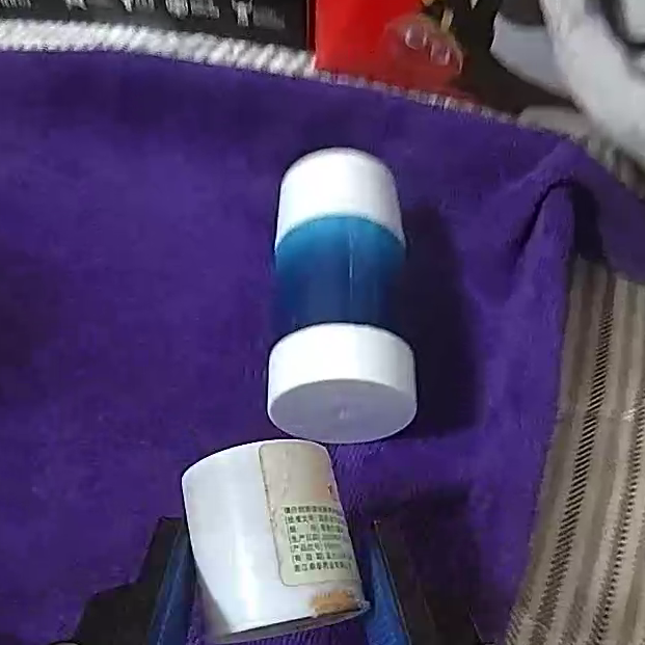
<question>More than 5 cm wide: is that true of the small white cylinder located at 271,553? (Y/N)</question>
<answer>N.</answer>
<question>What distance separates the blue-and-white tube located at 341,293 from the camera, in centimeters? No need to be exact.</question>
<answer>About 15 cm.</answer>
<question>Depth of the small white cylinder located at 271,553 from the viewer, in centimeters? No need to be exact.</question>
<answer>About 10 cm.</answer>
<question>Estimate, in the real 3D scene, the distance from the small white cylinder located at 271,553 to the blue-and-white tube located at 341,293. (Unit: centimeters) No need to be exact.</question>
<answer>About 7 cm.</answer>
